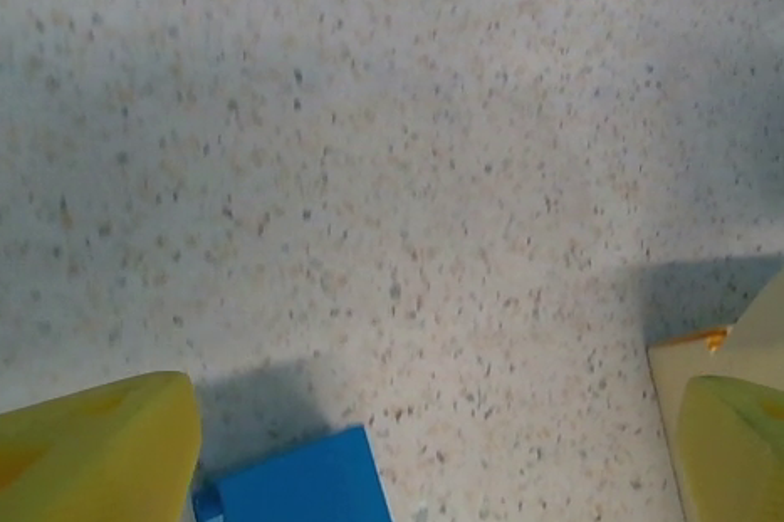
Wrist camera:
Measured sideways from the fingers, the position of the blue block at (306, 509) is 3 centimeters left.
The depth at the blue block at (306, 509) is 16 centimeters.
